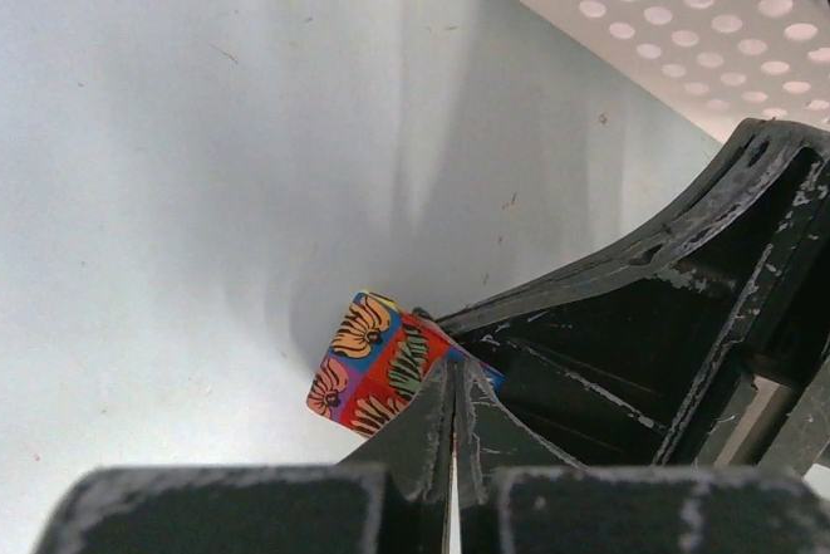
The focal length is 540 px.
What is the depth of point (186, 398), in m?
0.147
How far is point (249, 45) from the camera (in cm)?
15.0
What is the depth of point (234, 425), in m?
0.154
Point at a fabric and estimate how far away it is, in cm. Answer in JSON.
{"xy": [387, 344], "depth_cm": 14.9}
